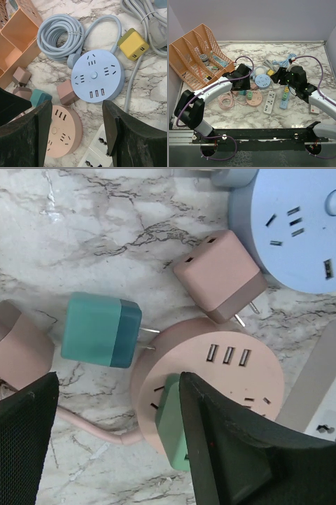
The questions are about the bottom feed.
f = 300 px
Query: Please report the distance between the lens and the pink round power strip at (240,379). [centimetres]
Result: It's about 21.5 cm away.
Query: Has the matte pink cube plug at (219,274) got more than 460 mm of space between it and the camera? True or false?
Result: False.
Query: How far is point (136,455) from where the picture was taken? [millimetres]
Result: 253 mm.
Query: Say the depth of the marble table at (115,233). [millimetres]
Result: Close to 189 mm.
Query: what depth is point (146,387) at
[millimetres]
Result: Close to 200 mm.
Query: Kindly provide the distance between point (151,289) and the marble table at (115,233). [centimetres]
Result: Around 4.4 cm, point to point.
